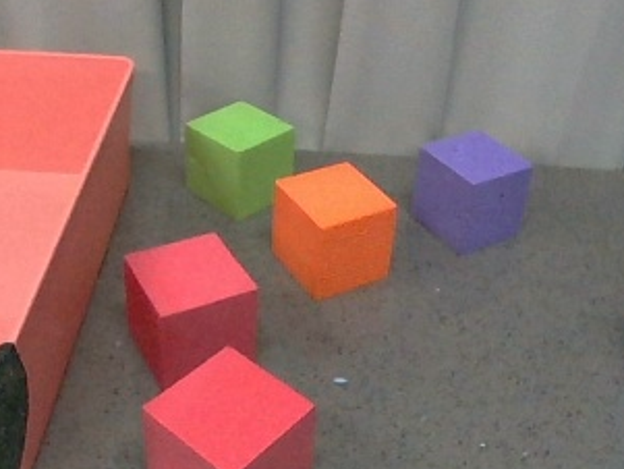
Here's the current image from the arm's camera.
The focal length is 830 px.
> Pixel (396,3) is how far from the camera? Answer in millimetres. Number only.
644
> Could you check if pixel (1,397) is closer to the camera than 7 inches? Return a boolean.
True
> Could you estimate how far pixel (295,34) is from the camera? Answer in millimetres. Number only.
686
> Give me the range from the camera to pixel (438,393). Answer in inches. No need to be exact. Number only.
19
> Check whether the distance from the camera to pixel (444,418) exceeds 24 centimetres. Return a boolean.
True
